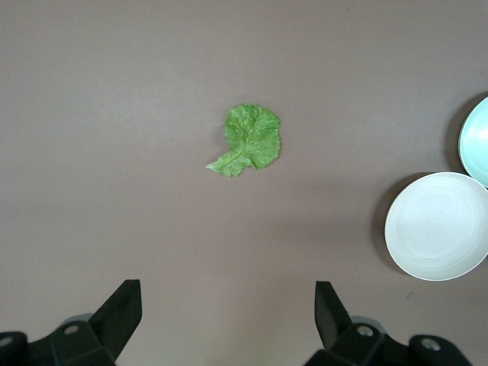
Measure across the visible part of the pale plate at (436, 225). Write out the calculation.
Real size ≈ 22.3 cm
Opposite edges: (436, 173), (436, 280)
Size in pixels = 280 - 173 = 107 px
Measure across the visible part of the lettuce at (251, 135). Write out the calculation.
Real size ≈ 14.1 cm
Opposite edges: (236, 175), (263, 108)
Size in pixels = sqrt((263 - 236)^2 + (175 - 108)^2) = 72 px
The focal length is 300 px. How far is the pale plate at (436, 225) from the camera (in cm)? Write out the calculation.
Distance = focal length * real size / size in pixels = 300 * 22.3 / 107 = 62.5 cm
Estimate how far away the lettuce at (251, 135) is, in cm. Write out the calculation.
Distance = focal length * real size / size in pixels = 300 * 14.1 / 72 = 58.8 cm
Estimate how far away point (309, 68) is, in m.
0.57
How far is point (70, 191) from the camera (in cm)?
61.4
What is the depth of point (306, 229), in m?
0.62
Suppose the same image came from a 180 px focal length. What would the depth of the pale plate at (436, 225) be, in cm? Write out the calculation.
Distance = focal length * real size / size in pixels = 180 * 22.3 / 107 = 37.5 cm
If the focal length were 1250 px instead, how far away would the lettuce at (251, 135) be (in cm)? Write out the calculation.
Distance = focal length * real size / size in pixels = 1250 * 14.1 / 72 = 244.8 cm
